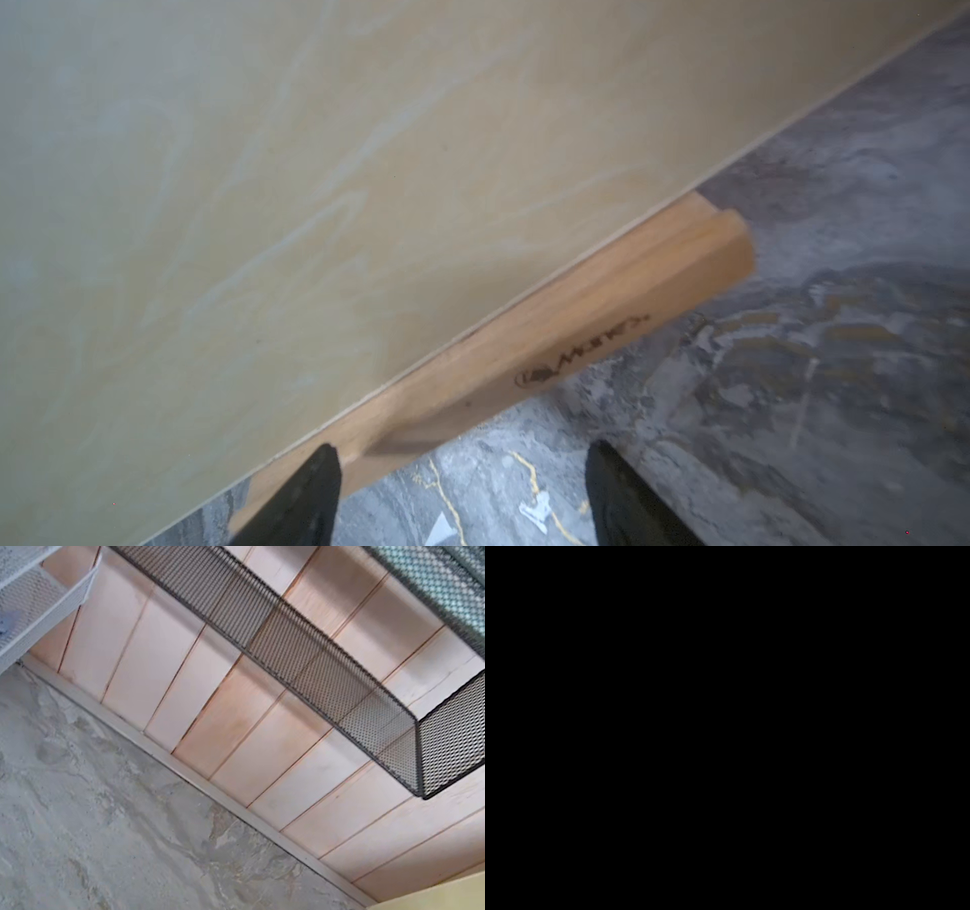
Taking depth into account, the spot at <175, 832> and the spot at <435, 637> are thirty-four centimetres apart.
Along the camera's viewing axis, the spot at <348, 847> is sixty-four centimetres out.
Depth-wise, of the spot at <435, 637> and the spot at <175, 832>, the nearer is the spot at <435, 637>.
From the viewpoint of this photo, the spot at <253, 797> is sixty-three centimetres away.
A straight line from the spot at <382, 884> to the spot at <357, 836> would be eleven centimetres long.
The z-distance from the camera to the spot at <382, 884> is sixty-seven centimetres.
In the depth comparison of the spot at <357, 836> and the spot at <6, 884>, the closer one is the spot at <6, 884>.
